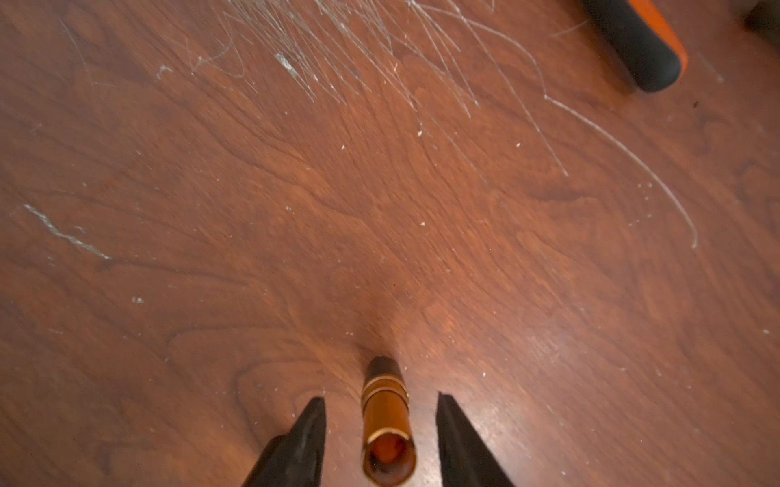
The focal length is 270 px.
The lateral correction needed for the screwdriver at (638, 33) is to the right.
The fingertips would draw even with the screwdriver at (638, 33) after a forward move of 112 mm.
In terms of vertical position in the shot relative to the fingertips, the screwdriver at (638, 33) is further up.
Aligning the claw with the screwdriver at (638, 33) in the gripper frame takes 132 mm right and 119 mm up.
